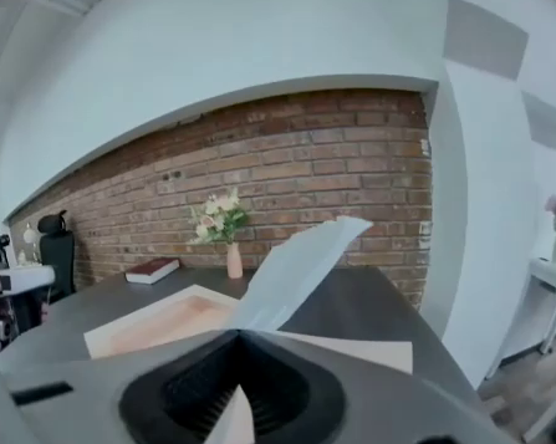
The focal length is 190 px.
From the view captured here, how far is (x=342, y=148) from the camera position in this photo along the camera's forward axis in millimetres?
686

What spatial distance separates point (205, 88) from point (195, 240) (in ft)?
1.807

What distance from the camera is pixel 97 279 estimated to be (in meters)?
0.959

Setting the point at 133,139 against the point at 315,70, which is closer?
the point at 315,70

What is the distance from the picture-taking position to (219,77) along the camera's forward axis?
0.570m

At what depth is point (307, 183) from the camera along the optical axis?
71.9 centimetres

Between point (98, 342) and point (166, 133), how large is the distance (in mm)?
874

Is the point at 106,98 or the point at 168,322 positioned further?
the point at 106,98

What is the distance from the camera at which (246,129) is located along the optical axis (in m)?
0.717

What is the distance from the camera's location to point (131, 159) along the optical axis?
2.616 ft

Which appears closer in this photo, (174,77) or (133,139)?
(174,77)

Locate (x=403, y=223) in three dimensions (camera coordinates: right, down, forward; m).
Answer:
(0.494, -0.003, 0.688)

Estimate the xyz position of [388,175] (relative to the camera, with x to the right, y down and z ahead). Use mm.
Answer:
(421, -178, 676)

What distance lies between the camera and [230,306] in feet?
1.337

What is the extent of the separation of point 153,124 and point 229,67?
0.398 m

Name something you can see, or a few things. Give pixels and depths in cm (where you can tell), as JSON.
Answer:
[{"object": "folder", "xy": [159, 319], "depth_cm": 33.7}, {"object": "paper", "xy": [300, 265]}]

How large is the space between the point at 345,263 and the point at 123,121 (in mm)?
1147

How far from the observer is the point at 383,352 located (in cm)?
25.2
